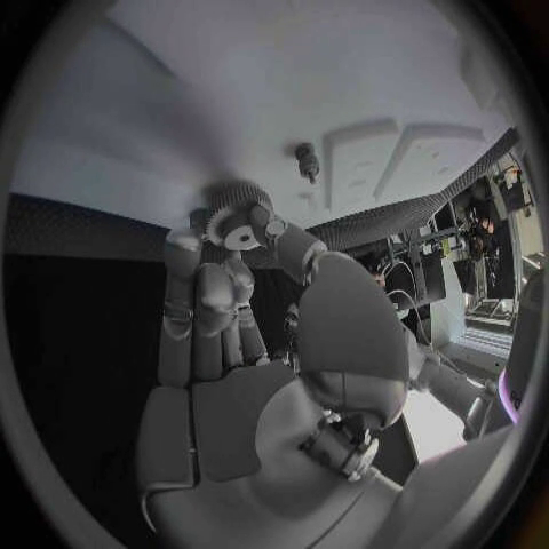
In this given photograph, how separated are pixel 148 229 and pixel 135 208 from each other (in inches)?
1.72

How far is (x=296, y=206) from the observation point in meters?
0.17

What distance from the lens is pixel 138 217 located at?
10.2cm

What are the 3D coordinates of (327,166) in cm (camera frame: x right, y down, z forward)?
(4.5, -6.7, 10.4)

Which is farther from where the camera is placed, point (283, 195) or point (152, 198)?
point (283, 195)

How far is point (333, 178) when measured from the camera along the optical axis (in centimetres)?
11.9

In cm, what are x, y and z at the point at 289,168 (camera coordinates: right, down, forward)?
(1.5, -6.3, 10.4)

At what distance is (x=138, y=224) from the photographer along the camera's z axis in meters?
0.11

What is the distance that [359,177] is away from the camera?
0.393 feet

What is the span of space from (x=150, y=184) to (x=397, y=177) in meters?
0.23

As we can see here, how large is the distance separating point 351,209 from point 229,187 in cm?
17.6

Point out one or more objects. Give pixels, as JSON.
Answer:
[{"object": "gear", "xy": [237, 224]}]

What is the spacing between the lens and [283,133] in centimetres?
7.4

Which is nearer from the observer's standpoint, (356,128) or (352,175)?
(356,128)

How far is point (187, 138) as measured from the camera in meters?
0.06

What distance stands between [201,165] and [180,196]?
1.30 inches

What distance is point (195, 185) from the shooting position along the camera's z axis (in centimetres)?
9.6

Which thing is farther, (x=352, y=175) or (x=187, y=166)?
(x=352, y=175)
